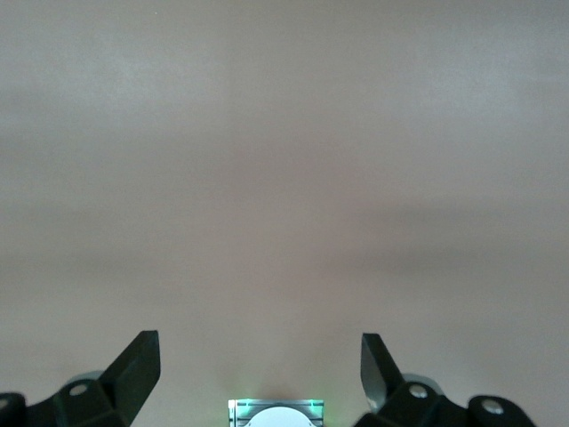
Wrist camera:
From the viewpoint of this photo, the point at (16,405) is 100 millimetres away.
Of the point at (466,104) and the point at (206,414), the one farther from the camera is the point at (206,414).
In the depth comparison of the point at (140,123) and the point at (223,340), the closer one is the point at (140,123).
